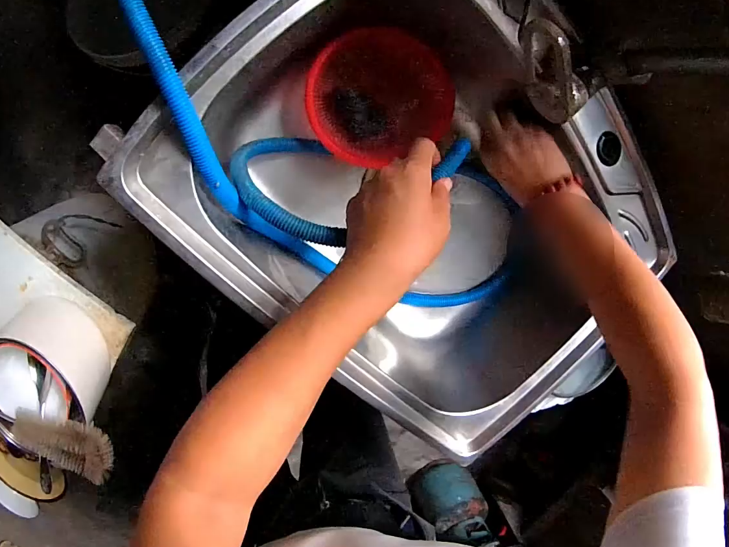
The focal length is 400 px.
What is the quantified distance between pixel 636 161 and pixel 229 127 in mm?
475

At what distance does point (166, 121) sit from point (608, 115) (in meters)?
0.422

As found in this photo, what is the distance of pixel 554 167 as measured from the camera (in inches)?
13.92

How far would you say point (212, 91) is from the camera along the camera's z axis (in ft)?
0.911

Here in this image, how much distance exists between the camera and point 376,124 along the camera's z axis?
0.462 m

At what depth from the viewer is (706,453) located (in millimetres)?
178

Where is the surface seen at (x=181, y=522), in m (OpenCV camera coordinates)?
(-0.117, 0.146, 0.190)

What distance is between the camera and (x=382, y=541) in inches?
9.70

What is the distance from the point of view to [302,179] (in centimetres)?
51.0

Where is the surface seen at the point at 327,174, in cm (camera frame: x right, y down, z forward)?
(-5.0, -13.3, 52.2)

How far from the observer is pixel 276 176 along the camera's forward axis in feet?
1.638

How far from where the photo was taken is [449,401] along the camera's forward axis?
17.11 inches

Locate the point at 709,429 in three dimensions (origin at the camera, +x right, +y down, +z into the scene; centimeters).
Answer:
(24.9, 10.5, 19.0)

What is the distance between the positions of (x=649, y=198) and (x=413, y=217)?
1.052 feet

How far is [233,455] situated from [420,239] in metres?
0.194

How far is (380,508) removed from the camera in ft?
1.169
